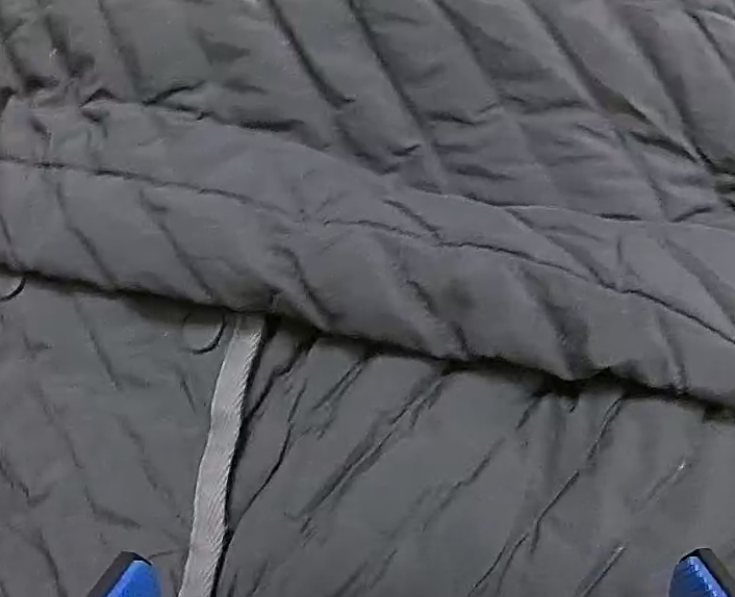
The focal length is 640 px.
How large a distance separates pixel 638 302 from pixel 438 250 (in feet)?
0.181

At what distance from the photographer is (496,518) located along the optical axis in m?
0.156

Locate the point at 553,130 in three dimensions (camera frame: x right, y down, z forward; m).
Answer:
(0.057, -0.054, 0.193)

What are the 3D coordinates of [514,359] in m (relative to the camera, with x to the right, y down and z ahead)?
(0.039, 0.016, 0.169)

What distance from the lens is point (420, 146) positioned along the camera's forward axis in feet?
0.652

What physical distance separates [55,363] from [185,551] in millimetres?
77

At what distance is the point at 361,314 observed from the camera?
6.95 inches

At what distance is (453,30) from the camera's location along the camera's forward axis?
0.636 ft

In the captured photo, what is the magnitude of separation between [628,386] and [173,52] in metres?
0.179

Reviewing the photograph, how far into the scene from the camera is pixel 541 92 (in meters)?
0.193

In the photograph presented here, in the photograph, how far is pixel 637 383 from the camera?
16.3cm

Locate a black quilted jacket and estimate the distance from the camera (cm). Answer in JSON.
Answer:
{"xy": [307, 199], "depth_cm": 19.0}

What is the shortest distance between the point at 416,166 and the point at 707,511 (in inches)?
5.21

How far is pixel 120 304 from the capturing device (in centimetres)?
20.2

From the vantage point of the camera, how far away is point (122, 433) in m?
0.187
